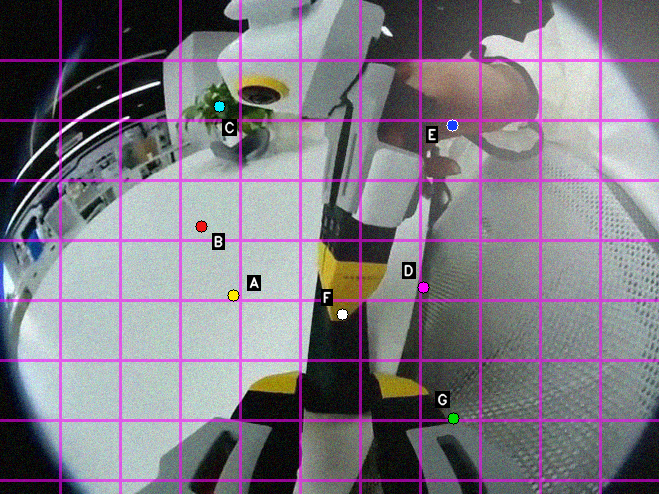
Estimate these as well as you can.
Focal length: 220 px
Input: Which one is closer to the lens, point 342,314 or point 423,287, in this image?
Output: Point 342,314.
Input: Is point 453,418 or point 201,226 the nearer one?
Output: Point 453,418.
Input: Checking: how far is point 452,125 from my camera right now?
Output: About 88 mm.
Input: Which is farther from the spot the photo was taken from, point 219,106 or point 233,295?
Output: Point 219,106.
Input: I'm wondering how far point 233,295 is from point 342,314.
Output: About 110 mm.
